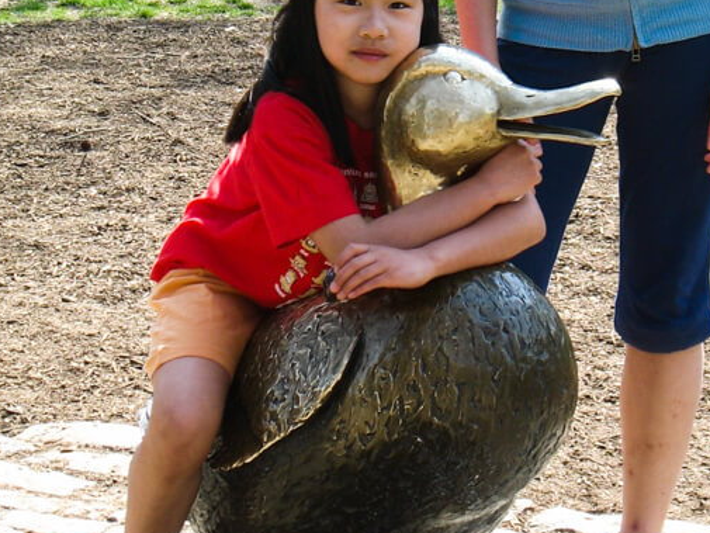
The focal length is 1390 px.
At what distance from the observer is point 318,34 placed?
8.37 ft

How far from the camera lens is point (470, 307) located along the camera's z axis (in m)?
2.38

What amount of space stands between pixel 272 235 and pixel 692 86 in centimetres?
104

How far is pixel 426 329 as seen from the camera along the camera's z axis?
7.76ft

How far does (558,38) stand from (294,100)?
2.32ft

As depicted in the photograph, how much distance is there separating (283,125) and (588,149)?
821 mm

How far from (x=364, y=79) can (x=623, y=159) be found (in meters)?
0.81

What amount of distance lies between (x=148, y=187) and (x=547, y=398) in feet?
14.0

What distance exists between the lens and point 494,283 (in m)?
2.43

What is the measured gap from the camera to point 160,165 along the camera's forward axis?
21.8 ft

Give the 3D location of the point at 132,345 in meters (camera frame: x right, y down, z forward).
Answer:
(-0.79, 0.28, 5.02)

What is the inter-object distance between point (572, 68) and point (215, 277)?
91 cm

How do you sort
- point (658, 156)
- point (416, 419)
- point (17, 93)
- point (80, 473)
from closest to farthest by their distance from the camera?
point (416, 419)
point (658, 156)
point (80, 473)
point (17, 93)

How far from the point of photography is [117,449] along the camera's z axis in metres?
4.20

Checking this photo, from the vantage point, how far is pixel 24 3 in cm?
910

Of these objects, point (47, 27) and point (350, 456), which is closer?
point (350, 456)

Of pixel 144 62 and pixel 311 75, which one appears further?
pixel 144 62

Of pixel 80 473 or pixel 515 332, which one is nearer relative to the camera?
pixel 515 332

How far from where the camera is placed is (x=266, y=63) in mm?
2688

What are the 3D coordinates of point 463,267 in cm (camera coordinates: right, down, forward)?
(19, 0, 242)

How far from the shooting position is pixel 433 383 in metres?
2.33

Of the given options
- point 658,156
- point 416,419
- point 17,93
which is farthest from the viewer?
point 17,93

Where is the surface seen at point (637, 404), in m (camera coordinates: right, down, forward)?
(0.65, 0.32, 3.17)
